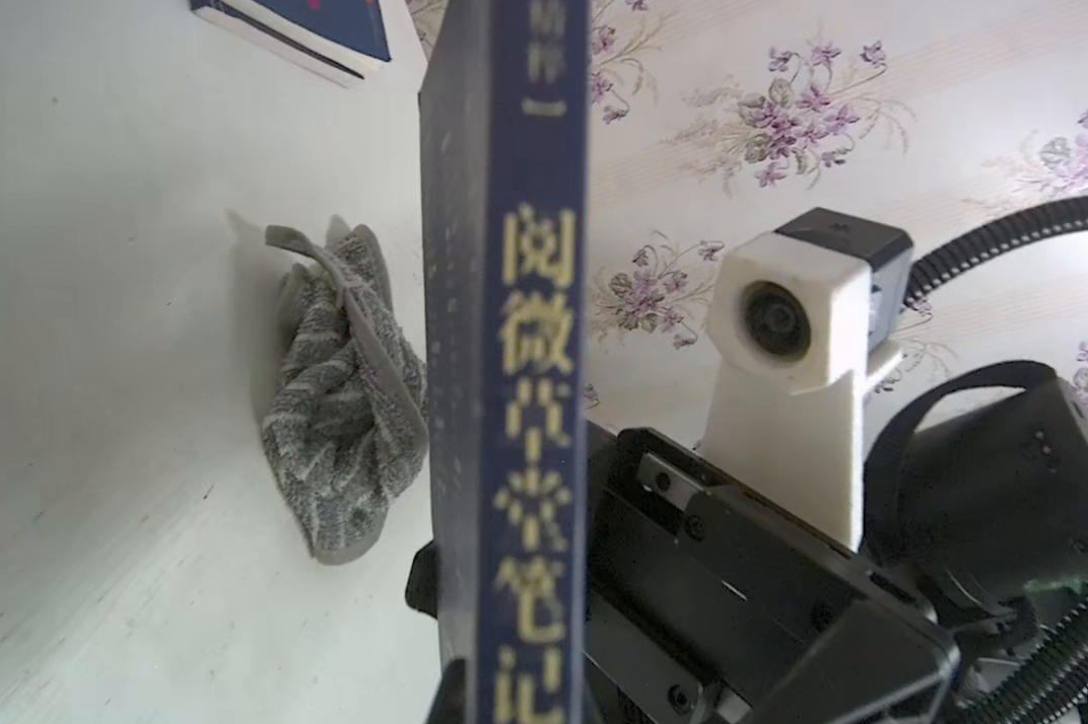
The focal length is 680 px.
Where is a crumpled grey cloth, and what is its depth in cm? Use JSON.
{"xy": [336, 390], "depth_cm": 30.3}
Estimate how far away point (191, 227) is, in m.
0.283
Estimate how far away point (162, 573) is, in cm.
23.4
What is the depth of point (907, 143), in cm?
61.9
